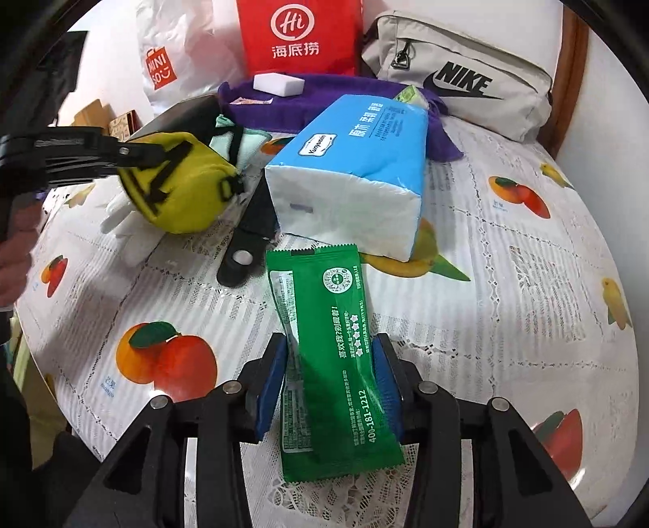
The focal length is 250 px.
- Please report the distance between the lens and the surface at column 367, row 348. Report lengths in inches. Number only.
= 4.6
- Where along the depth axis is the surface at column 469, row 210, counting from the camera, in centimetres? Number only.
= 18.3
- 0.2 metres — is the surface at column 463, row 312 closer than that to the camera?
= yes
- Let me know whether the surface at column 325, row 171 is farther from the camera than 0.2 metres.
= no
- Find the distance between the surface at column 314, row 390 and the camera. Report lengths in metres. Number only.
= 0.107
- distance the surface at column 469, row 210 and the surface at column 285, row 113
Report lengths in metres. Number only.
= 0.227
